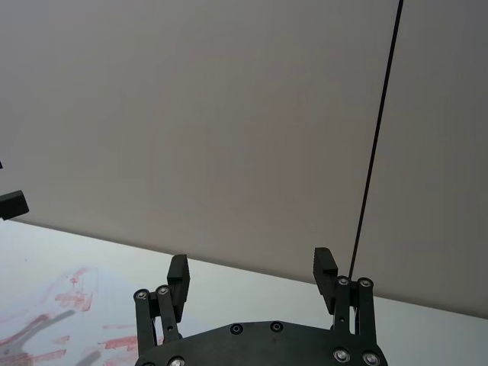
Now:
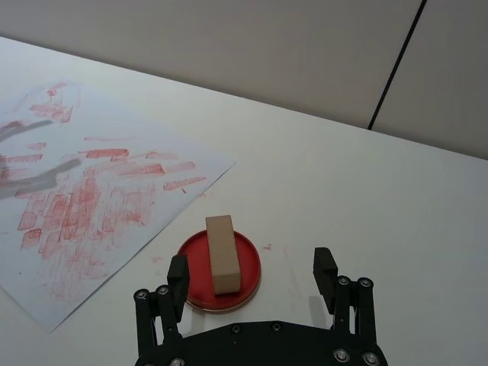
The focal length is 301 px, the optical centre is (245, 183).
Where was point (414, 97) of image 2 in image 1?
[378, 263]
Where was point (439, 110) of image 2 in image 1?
[401, 271]
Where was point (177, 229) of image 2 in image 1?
out of view
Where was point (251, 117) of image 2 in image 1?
[246, 288]
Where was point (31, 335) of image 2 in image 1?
out of view
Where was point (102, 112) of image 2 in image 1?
[118, 296]
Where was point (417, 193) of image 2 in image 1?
[399, 356]
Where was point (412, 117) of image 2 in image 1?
[381, 277]
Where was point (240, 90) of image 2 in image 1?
[235, 261]
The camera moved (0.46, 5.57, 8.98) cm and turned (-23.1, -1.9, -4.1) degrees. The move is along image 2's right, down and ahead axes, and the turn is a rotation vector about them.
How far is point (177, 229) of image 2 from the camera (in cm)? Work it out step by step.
Same point in image 1: out of view, so can't triangulate
Depth: about 25.2 cm
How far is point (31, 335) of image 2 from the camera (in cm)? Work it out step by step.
Same point in image 1: out of view, so can't triangulate
Depth: about 18.5 cm
